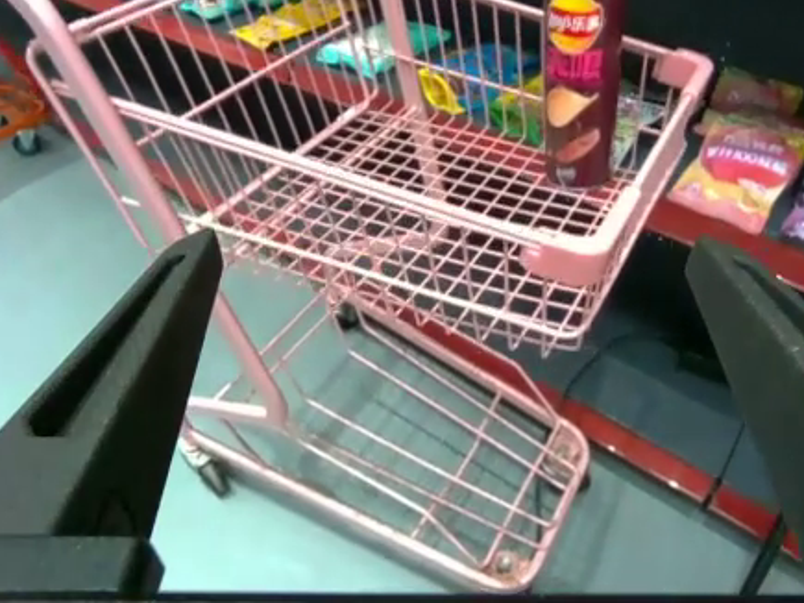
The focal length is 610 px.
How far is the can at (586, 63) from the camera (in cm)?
50.8
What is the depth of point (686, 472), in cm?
91.8
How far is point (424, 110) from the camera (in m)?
0.780
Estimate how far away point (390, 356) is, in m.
1.173
